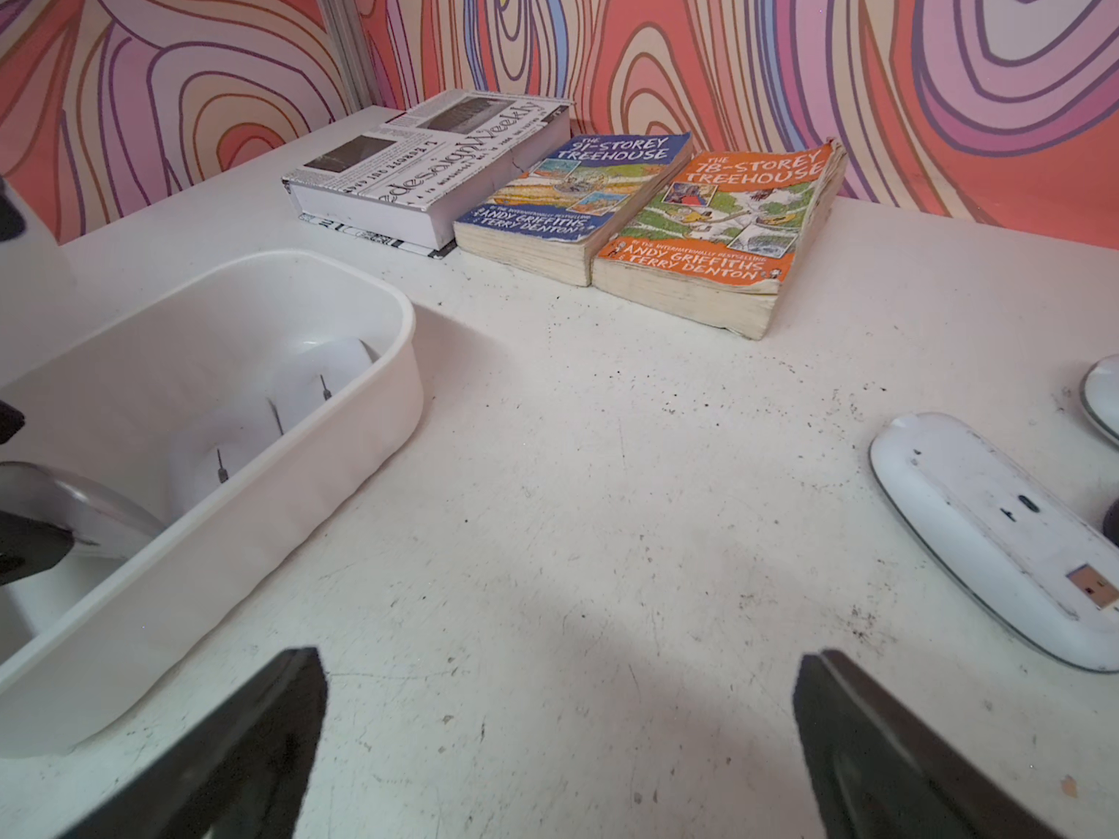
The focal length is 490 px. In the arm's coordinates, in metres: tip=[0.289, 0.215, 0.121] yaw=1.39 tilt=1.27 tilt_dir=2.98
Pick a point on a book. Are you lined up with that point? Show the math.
Book: pixel (546, 222)
Spot straight below the gripper: (584, 799)
Offset right in the image ≈ -0.025 m
Offset up in the image ≈ 0.336 m
Image right, in the arm's axes = (cos(yaw), sin(yaw)) = (cos(1.39), sin(1.39)) = (0.180, 0.984)
Image up, in the arm's axes = (-sin(yaw), cos(yaw)) = (-0.984, 0.180)
Move = offset right * image right + offset up * image up = -0.025 * (0.180, 0.984) + 0.336 * (-0.984, 0.180) = (-0.335, 0.036) m
Goal = tip + move = (0.289, 0.215) + (-0.335, 0.036) = (-0.046, 0.251) m
Distance to move = sqrt((-0.335)^2 + 0.036^2) = 0.337 m
Lined up (within 0.02 m)? 0.337 >= 0.02, so no
